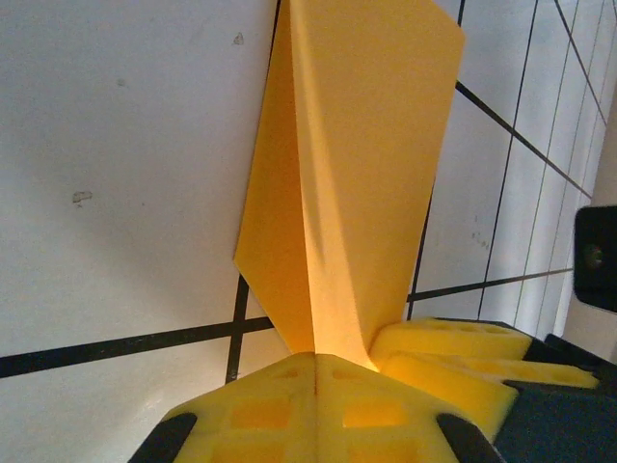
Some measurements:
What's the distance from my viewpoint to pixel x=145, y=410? 8.8 cm
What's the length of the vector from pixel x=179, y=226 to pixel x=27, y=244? 2.9 cm
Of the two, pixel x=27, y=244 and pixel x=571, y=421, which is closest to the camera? pixel x=27, y=244
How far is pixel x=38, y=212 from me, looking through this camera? 6.7 cm
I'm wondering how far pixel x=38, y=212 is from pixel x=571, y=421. 13.5 cm
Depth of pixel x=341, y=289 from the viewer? 13.1 cm
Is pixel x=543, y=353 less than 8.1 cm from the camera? no
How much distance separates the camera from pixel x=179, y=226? 8.7 cm
